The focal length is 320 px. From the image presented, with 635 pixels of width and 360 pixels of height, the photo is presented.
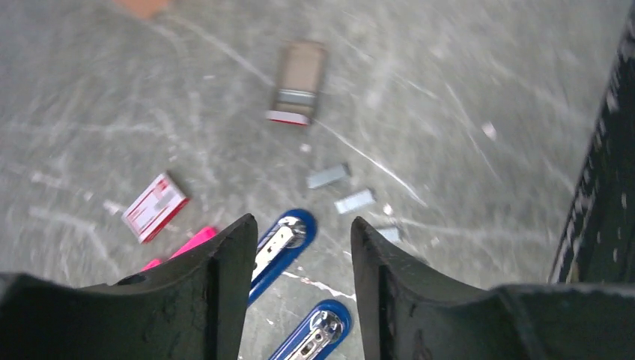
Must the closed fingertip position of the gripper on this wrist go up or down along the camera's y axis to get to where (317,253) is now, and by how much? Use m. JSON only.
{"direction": "down", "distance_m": 0.048}

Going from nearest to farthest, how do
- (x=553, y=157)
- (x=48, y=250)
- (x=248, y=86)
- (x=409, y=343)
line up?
(x=409, y=343)
(x=553, y=157)
(x=248, y=86)
(x=48, y=250)

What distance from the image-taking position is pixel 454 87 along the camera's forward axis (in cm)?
27.7

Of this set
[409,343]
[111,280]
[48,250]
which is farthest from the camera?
[48,250]

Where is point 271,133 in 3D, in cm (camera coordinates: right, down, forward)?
(-4.4, -4.7, 31.5)

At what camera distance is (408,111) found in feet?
0.935

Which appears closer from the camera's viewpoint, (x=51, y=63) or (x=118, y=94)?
(x=118, y=94)

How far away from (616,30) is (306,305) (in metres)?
0.339

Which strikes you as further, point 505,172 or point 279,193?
point 279,193

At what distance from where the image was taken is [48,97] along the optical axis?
0.388 meters

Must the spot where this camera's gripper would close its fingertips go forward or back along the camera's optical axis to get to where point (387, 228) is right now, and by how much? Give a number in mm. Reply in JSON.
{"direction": "forward", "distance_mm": 130}

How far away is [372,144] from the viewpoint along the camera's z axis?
29.1 centimetres

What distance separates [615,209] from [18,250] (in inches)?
23.76

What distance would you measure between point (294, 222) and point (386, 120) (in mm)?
123

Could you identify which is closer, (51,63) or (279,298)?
(279,298)

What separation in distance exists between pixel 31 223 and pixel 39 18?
25.3 cm

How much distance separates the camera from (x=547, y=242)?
0.253m

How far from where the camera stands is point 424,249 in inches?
10.81

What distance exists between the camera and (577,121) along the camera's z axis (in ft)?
0.830

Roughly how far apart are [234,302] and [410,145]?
215 millimetres

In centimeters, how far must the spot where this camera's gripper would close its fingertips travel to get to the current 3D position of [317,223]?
15.1

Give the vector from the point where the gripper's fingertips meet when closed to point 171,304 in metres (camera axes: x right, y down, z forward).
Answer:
(-0.024, 0.008, -0.082)

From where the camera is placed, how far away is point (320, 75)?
1.004 feet

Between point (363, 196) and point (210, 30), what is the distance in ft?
0.780

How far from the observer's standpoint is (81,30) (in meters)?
0.382

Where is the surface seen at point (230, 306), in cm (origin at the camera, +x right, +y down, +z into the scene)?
(-3.0, 4.3, 11.1)

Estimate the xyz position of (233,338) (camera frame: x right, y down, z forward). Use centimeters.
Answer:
(-3.0, 5.6, 11.6)
